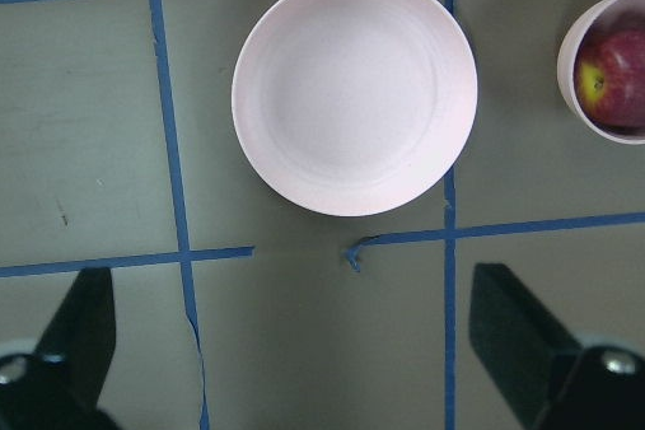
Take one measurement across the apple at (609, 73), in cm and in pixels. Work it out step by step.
Real size ≈ 7.1 cm
Edges: (609, 33), (609, 125)
Size in the image = 125 − 33 = 92 px
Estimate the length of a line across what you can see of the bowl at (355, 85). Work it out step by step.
Real size ≈ 19.7 cm
Edges: (232, 94), (476, 94)
Size in the image = 476 − 232 = 244 px
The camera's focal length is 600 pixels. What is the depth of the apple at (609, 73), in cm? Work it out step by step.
Depth = focal length × real size ÷ size in the image = 600 × 7.1 ÷ 92 = 46.3 cm
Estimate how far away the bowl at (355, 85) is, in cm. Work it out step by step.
Depth = focal length × real size ÷ size in the image = 600 × 19.7 ÷ 244 = 48.4 cm
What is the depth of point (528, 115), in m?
0.514
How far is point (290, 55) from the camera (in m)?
0.491
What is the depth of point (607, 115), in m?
0.461
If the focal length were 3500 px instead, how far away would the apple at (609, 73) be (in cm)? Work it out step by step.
Depth = focal length × real size ÷ size in the image = 3500 × 7.1 ÷ 92 = 270.1 cm
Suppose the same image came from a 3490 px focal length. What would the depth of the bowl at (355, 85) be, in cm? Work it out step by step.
Depth = focal length × real size ÷ size in the image = 3490 × 19.7 ÷ 244 = 281.8 cm
